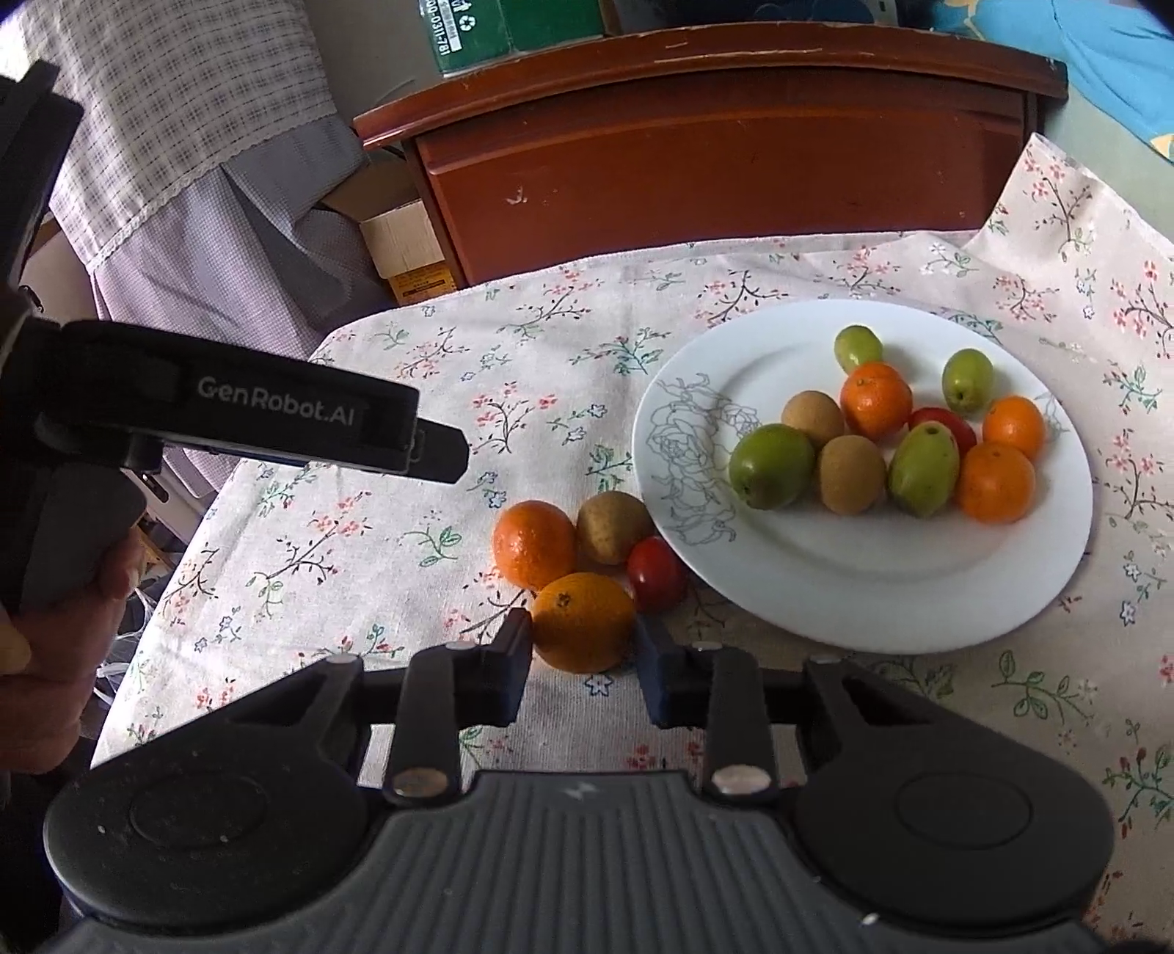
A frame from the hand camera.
From where this photo was taken, how far away is the white plate?
=> 16.4 cm
From where this photo was taken, how far away is the brown fruit at (613,527)?
=> 19.4 cm
From where this photo was taken, how far away is the red fruit at (655,573)?
=> 18.3 cm
Teleop here, how wide is the brown fruit at (613,527) so I can set the jaws?
=> 3.0 cm
